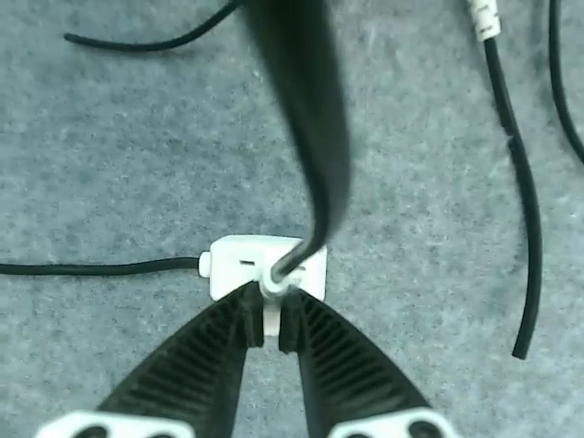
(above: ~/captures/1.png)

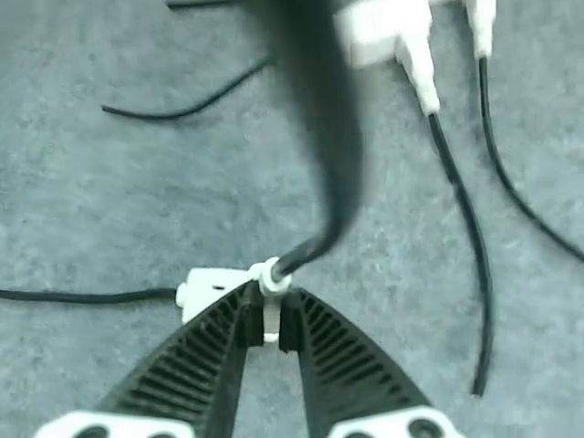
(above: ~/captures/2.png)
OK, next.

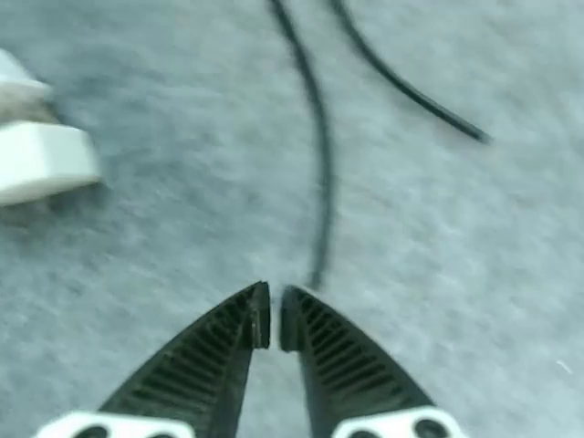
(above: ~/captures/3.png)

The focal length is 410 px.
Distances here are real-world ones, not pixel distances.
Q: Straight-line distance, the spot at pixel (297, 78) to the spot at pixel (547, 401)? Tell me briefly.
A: Somewhere around 6.1 inches.
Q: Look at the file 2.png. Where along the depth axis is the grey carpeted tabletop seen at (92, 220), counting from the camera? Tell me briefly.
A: Somewhere near 8.9 inches.
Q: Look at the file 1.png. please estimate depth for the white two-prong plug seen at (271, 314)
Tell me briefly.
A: Roughly 5.2 inches from the viewpoint.
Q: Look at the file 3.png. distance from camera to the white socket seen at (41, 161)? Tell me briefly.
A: 5.4 inches or so.
